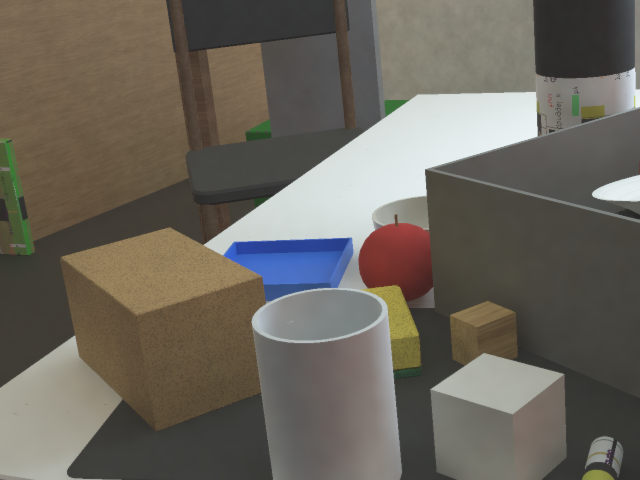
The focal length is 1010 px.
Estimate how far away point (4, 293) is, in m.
2.959
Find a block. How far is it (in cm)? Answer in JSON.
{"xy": [499, 421], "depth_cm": 54.8}
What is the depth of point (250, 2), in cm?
234.0
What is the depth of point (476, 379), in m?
0.582
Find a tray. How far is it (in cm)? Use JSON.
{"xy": [294, 263], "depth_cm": 95.3}
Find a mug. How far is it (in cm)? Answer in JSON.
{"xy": [328, 386], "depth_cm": 54.2}
